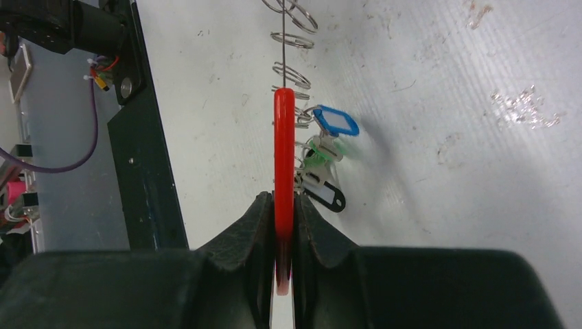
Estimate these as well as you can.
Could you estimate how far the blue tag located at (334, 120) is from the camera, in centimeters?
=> 22.8cm
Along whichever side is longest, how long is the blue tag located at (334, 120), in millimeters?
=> 37mm
